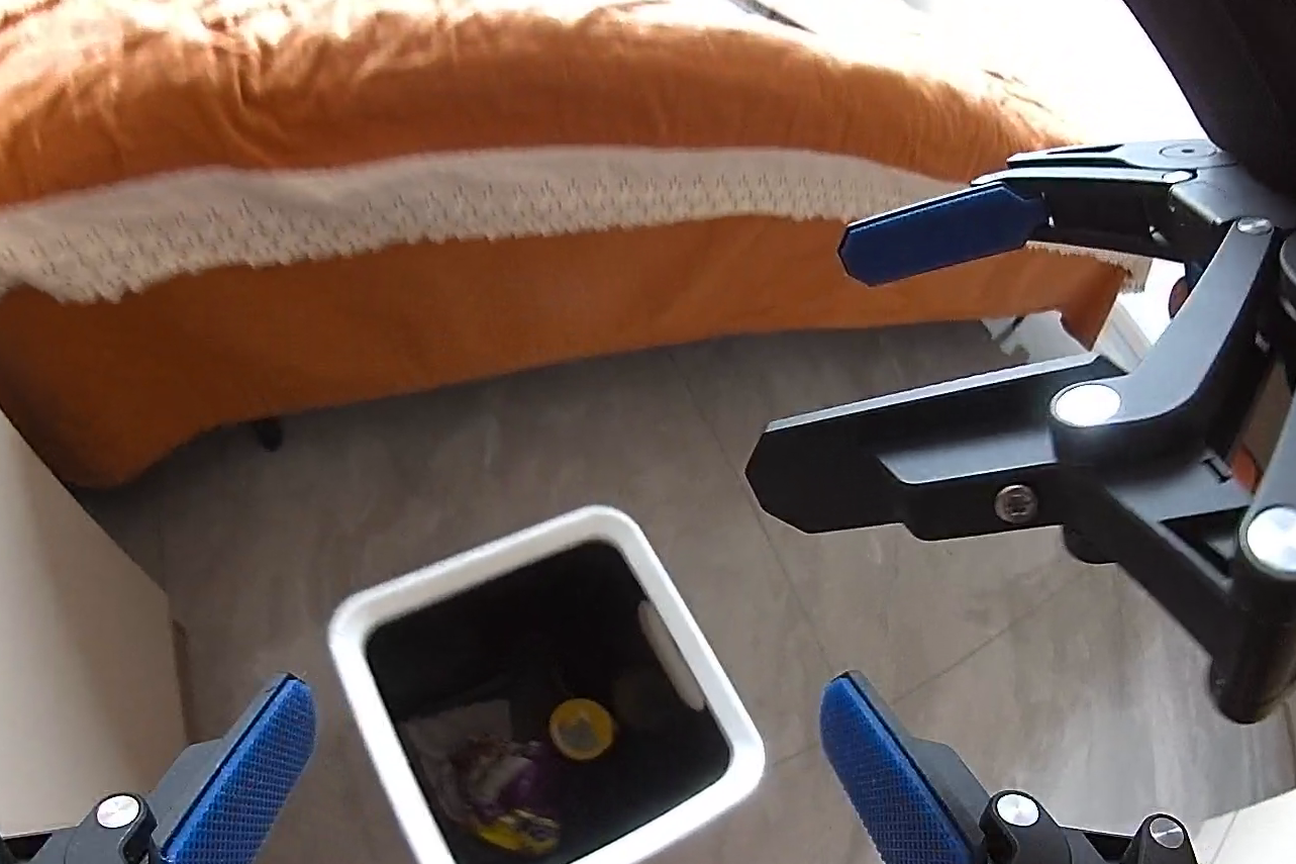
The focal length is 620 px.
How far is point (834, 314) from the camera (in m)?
0.76
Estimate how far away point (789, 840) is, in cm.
58.5
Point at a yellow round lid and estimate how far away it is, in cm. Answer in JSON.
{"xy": [582, 727], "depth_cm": 53.6}
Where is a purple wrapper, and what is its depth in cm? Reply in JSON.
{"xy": [506, 777], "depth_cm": 49.8}
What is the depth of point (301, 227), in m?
0.40
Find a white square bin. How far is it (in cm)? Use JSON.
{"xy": [481, 560], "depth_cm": 37.7}
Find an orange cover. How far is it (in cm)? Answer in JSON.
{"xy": [410, 120], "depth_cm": 37.2}
